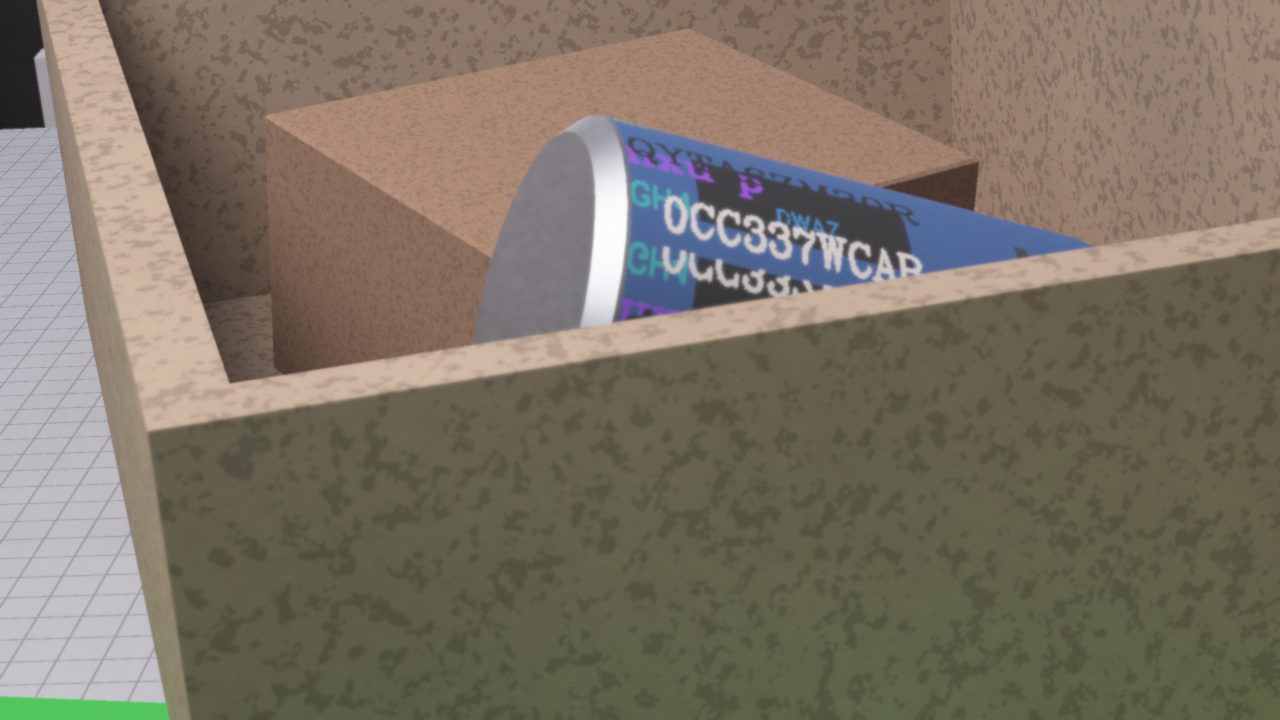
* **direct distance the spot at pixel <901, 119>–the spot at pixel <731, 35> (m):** 0.067
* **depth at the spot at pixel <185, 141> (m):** 0.748
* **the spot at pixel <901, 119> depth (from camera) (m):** 0.811
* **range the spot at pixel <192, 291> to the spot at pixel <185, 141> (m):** 0.333
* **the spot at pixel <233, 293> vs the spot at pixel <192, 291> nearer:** spot at pixel <192, 291>
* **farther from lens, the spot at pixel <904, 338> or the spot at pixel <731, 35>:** spot at pixel <731, 35>
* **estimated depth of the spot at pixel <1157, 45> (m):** 0.662
